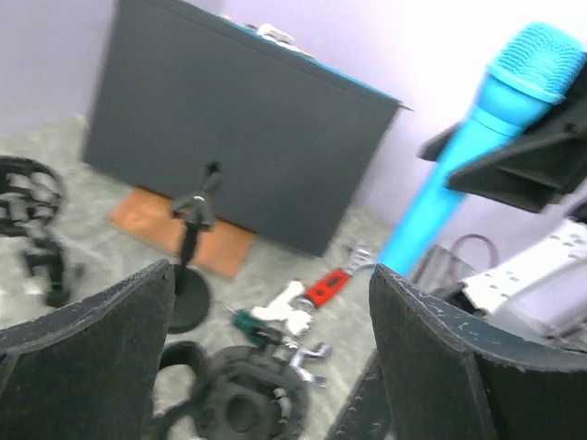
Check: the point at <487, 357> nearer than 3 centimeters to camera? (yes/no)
no
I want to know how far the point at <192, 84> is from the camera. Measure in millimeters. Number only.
594
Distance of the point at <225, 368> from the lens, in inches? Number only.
13.7
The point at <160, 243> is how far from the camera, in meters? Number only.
0.616
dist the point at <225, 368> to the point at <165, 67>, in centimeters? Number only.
45.0
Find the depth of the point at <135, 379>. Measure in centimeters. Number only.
10.8
